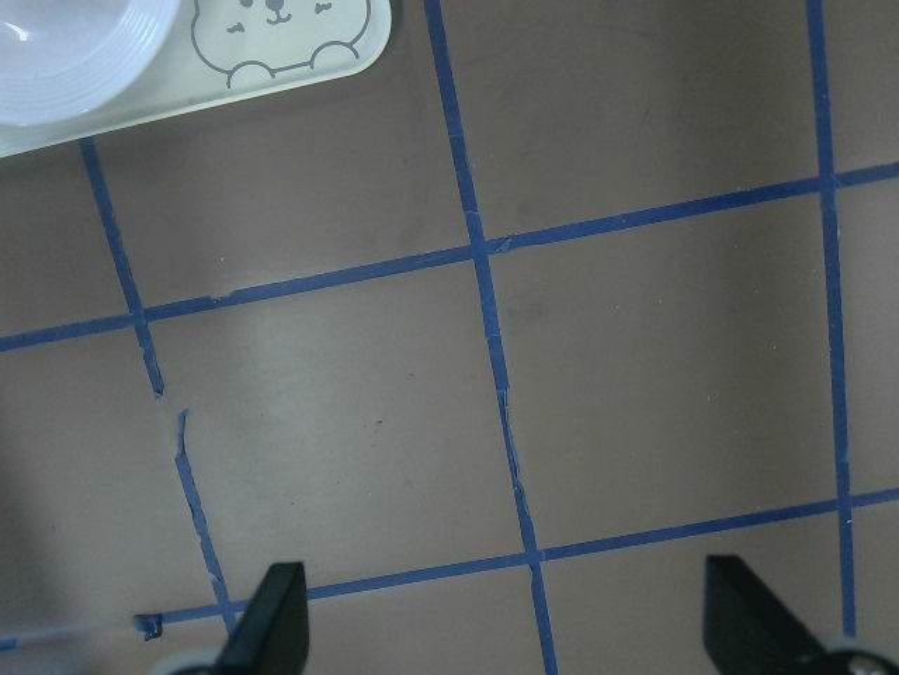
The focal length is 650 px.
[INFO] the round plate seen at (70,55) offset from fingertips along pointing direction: 28.2 centimeters
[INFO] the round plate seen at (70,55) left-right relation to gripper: left
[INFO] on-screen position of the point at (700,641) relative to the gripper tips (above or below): below
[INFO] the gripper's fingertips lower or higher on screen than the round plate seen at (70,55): lower
